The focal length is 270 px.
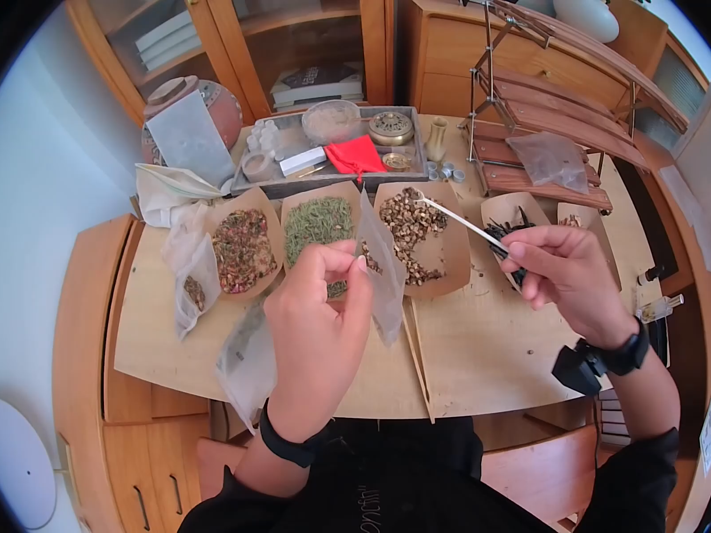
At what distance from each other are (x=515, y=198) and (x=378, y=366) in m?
0.322

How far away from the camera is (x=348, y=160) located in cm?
38.2

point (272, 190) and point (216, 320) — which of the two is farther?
point (272, 190)

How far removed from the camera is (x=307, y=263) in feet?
0.567

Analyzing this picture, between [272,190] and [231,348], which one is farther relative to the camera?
[272,190]

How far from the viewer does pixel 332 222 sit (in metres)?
0.384

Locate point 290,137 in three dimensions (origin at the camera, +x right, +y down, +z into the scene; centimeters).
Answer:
(-12.5, -25.0, 47.4)

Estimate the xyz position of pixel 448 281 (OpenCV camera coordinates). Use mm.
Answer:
(118, 18, 331)

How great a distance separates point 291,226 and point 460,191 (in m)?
0.267

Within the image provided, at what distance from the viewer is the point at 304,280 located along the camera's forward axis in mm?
164

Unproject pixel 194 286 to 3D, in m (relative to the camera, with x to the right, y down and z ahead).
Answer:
(-0.239, 0.026, 0.354)

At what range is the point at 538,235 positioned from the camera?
191mm

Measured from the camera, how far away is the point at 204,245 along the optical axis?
1.083 feet

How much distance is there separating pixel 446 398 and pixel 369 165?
341 millimetres

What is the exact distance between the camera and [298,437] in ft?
0.553

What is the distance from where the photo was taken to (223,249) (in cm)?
37.1

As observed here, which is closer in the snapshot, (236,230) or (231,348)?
(231,348)

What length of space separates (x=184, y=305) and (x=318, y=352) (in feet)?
0.789

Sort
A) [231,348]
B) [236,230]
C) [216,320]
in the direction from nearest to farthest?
1. [231,348]
2. [216,320]
3. [236,230]

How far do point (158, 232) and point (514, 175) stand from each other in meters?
0.635

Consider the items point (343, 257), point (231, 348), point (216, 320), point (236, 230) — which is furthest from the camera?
point (236, 230)

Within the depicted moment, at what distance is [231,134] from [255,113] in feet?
0.991

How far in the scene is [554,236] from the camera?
0.598 feet
